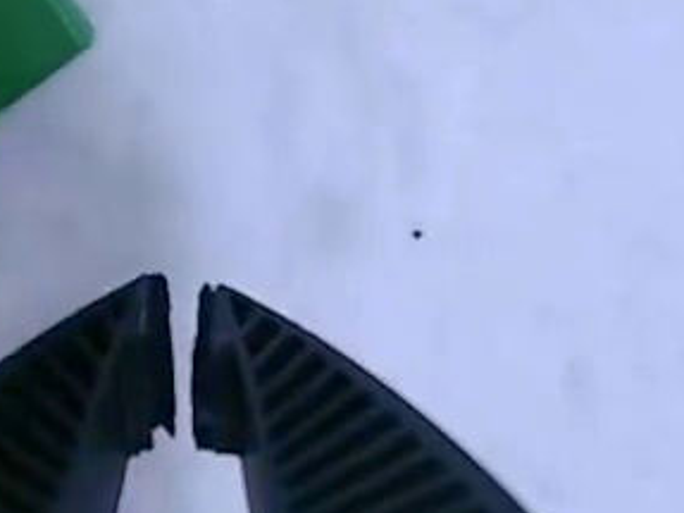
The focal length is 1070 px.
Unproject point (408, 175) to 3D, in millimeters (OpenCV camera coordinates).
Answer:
(8, -10, 131)

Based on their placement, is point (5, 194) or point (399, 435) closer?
point (399, 435)

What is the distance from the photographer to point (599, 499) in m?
0.15

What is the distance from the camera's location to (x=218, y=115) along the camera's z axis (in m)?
0.13

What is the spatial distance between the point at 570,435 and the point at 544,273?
0.074ft

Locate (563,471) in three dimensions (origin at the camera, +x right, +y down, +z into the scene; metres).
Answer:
(0.029, 0.028, 0.147)

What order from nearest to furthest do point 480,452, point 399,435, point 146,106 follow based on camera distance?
point 399,435 < point 146,106 < point 480,452

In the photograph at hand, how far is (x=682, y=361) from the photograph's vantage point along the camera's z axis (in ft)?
0.47

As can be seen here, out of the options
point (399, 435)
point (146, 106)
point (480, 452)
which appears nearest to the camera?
point (399, 435)

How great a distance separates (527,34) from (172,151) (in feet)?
0.14

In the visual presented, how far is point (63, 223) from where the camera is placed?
0.417 ft

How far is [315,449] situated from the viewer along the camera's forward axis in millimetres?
101

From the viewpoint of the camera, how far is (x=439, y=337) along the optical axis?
0.14 metres

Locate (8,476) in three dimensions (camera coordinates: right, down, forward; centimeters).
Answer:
(-3.0, 2.0, 9.5)

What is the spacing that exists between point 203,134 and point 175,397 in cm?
3.1

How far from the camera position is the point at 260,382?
10.9 cm

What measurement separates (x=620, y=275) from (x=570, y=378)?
15 mm

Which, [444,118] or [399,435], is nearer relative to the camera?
[399,435]

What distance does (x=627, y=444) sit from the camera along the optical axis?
0.482 feet

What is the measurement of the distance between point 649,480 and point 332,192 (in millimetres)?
58

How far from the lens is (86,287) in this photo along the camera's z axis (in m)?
0.13

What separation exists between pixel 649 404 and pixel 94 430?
0.08 meters
